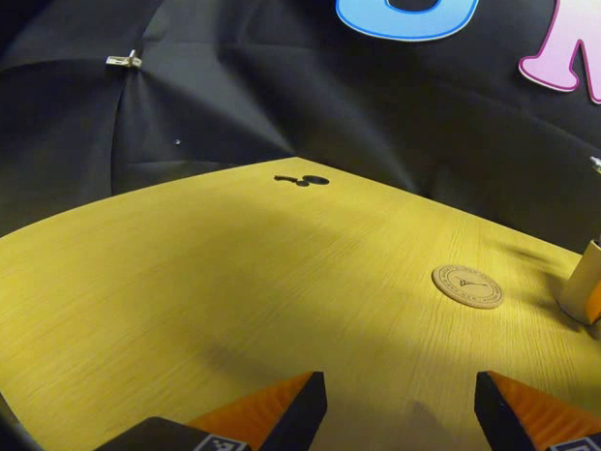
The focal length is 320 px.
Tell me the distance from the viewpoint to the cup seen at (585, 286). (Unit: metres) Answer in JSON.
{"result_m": 0.240}
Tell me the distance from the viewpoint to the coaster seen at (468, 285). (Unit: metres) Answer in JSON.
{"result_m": 0.303}
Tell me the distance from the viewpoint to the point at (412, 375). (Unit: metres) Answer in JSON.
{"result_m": 0.179}
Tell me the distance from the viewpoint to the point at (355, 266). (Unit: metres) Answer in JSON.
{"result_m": 0.319}
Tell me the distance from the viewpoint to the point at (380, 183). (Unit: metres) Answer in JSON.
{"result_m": 0.664}
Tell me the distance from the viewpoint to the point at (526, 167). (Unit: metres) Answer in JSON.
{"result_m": 0.471}
